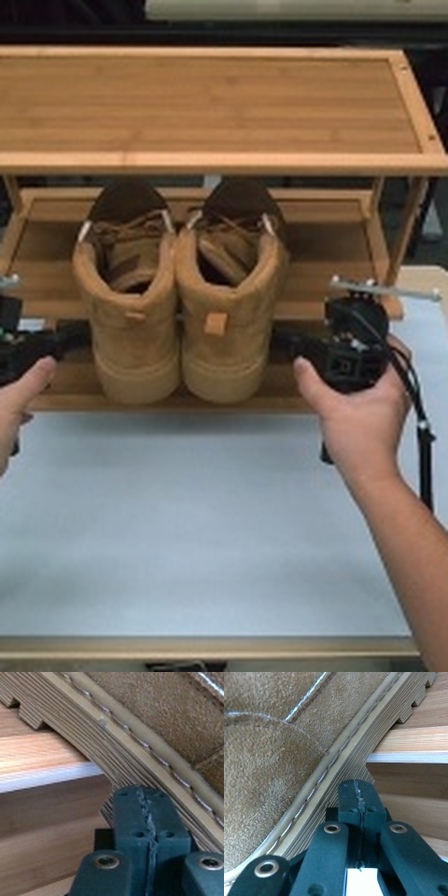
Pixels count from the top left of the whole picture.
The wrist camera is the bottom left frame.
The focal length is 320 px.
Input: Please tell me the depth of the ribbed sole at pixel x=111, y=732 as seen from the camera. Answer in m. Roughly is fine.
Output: 0.11
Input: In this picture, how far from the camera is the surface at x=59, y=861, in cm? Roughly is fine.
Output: 30
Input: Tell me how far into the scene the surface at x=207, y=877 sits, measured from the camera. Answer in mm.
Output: 68
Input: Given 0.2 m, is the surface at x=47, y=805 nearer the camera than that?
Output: No.
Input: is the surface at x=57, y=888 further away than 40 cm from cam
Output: No.
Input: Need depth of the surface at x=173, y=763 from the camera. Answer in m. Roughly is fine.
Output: 0.11
